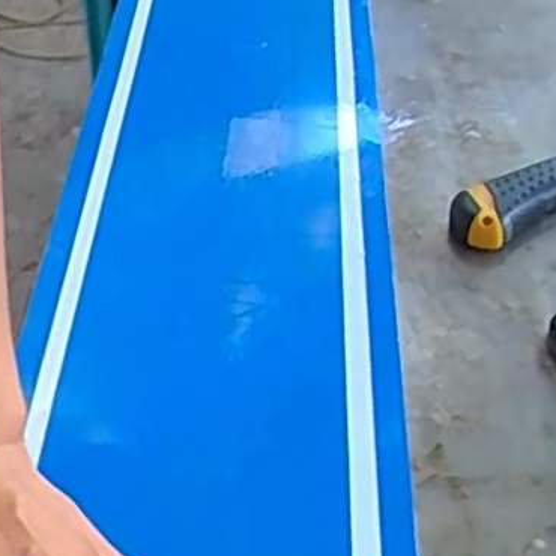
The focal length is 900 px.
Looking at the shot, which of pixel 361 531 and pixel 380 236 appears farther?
pixel 380 236

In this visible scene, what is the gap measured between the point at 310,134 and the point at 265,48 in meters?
0.14

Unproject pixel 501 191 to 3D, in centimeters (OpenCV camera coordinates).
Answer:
(13.2, -5.1, 53.0)

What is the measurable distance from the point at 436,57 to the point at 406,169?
0.14 metres

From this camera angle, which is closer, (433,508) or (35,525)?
(35,525)

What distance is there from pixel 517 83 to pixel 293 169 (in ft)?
0.57

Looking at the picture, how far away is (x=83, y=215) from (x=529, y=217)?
0.27m

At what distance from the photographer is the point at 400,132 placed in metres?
0.59

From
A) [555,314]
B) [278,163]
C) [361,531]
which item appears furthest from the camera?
[278,163]

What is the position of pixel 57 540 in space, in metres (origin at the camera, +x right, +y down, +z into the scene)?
(-0.075, 0.090, 0.308)

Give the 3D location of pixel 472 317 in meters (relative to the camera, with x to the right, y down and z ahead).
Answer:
(0.106, 0.022, 0.485)

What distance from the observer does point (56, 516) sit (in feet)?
1.04

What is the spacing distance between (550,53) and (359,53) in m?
0.14

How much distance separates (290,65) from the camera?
2.232 ft

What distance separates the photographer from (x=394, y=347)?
1.541ft

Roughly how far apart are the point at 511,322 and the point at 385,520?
0.14m

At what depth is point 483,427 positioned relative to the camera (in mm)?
431

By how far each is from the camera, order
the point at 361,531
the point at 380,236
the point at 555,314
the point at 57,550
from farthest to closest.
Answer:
the point at 380,236, the point at 555,314, the point at 361,531, the point at 57,550

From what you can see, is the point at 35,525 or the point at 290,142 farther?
the point at 290,142

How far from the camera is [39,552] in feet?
0.98

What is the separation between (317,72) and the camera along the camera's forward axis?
661mm

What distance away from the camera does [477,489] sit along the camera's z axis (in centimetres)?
40.4

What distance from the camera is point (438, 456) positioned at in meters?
0.42
